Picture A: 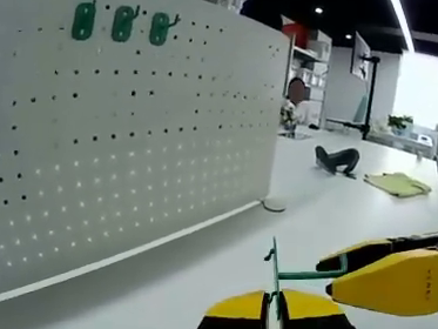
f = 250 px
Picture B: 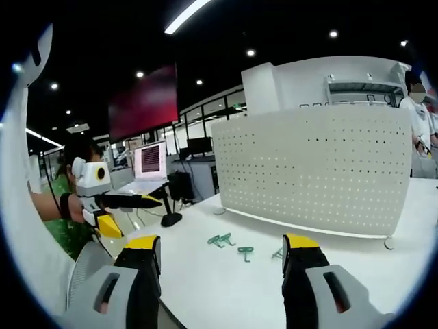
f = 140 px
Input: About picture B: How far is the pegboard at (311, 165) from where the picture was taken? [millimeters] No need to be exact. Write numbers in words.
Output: three hundred forty-three millimetres
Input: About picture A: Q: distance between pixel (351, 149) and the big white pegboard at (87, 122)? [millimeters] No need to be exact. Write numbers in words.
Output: eight hundred fifty-seven millimetres
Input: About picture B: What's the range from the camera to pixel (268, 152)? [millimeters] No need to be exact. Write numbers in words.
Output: four hundred thirty millimetres
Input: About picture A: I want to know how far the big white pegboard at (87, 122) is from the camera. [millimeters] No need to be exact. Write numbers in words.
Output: two hundred sixty-one millimetres
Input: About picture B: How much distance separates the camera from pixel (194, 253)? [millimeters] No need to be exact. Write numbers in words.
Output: three hundred sixty-eight millimetres
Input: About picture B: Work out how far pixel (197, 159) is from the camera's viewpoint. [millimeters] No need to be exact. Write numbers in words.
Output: two thousand eight hundred forty-nine millimetres
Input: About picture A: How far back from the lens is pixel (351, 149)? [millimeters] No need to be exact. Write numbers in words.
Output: eight hundred twenty-six millimetres
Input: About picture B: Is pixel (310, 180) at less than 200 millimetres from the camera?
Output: no
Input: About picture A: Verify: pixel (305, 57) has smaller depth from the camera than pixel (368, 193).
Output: no
